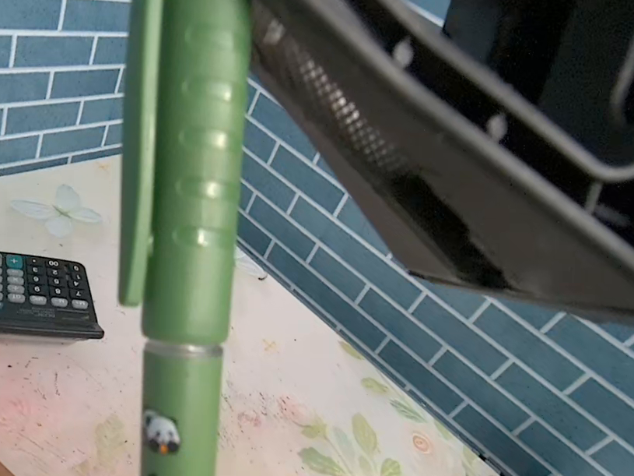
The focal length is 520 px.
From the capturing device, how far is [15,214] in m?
0.579

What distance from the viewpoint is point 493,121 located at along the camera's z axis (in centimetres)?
8.2

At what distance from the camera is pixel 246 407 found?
54.6cm

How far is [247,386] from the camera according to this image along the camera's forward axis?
1.883 feet

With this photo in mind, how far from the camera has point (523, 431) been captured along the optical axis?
74.6 centimetres

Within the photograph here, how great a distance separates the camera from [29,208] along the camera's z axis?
1.974 ft

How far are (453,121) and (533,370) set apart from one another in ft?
2.325

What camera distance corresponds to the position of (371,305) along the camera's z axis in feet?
2.619

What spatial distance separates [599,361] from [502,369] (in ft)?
0.319

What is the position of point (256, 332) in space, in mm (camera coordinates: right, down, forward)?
(-79, 112, 652)

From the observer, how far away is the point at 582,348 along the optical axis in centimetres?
69.8

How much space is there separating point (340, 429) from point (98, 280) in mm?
321

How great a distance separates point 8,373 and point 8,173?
327mm

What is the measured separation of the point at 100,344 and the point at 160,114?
501 millimetres

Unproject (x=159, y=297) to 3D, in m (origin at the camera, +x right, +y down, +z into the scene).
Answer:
(-0.019, 0.007, 0.061)

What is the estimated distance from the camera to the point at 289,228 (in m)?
0.826

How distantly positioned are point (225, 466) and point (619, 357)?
46.0 centimetres

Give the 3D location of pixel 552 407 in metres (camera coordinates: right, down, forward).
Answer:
(0.273, 0.200, 0.725)
